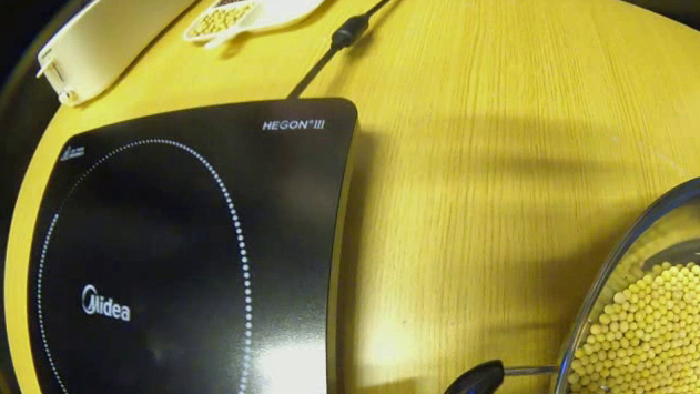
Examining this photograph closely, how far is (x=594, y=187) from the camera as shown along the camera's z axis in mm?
184

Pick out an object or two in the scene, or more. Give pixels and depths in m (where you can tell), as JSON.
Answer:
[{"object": "black induction cooktop", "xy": [171, 284]}, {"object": "wooden table", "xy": [473, 185], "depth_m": 0.197}, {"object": "white toaster", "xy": [118, 26]}]

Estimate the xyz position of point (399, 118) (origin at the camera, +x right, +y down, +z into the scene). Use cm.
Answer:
(2.9, -5.8, 22.7)

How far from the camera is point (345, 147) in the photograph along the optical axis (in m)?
0.166

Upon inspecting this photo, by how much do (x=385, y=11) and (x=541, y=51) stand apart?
0.474 feet

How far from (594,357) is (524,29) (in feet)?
0.993

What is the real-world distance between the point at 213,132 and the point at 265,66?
11.8 cm

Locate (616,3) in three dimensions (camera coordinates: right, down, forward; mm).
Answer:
(268, -291, 282)

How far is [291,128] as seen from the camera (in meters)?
0.177

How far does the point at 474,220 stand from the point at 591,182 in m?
0.086

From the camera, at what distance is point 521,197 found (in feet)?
0.621

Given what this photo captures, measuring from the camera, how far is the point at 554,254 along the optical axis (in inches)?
6.70

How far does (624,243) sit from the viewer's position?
4.11 inches

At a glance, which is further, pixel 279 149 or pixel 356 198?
pixel 356 198

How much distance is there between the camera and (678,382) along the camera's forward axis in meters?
0.115

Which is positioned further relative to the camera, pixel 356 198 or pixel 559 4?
pixel 559 4

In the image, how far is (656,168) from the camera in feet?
0.600
